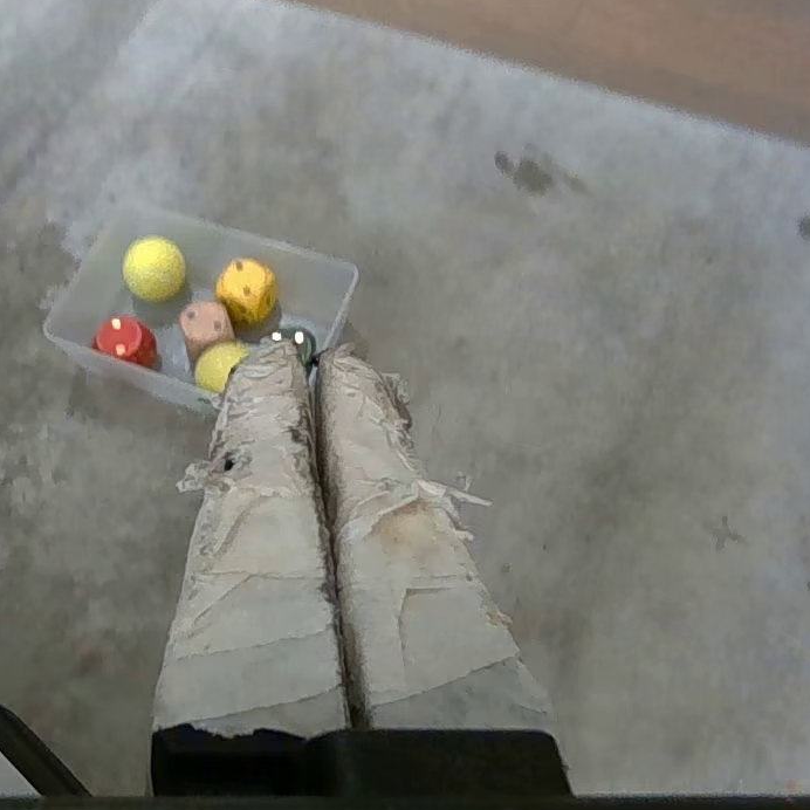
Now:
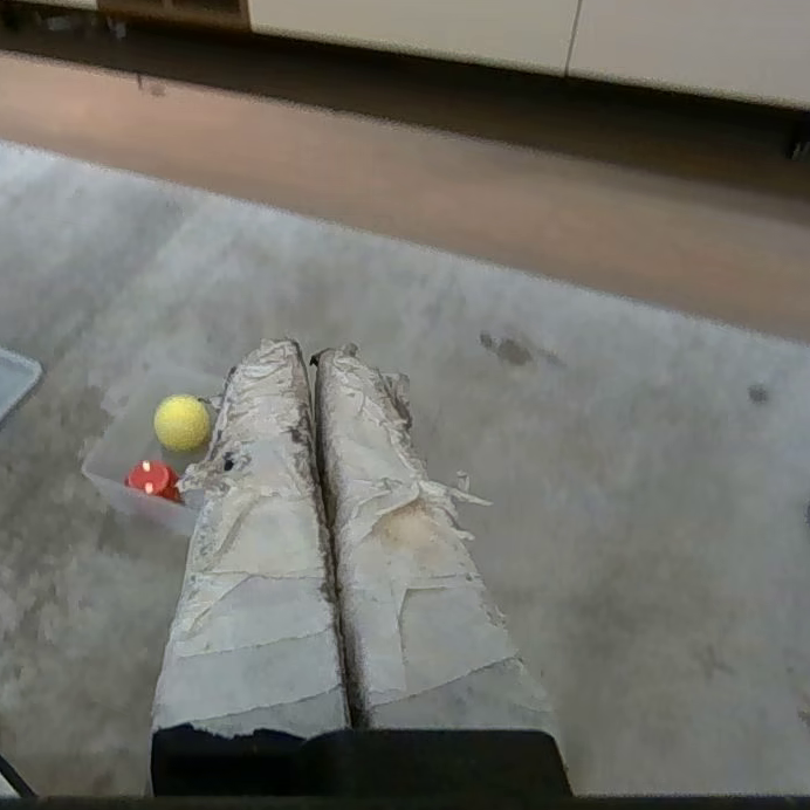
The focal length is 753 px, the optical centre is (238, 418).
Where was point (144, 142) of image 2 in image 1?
out of view
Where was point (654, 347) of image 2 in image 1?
[697, 169]
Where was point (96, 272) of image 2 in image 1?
[47, 78]
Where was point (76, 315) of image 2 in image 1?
[27, 134]
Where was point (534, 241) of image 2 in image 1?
[565, 33]
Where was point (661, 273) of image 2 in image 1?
[713, 73]
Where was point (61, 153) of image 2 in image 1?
out of view
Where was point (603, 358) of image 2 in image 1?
[636, 184]
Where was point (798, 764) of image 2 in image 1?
[800, 635]
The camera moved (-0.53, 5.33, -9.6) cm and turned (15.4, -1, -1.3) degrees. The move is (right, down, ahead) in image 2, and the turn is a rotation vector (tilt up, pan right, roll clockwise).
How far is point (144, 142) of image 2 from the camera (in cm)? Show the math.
Same point in image 1: out of view, so can't triangulate
Depth by eye: about 143.1 cm
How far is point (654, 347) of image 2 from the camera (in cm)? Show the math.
Same point in image 1: (697, 169)
Lens distortion: too large to triangulate
Depth by eye: about 95.3 cm
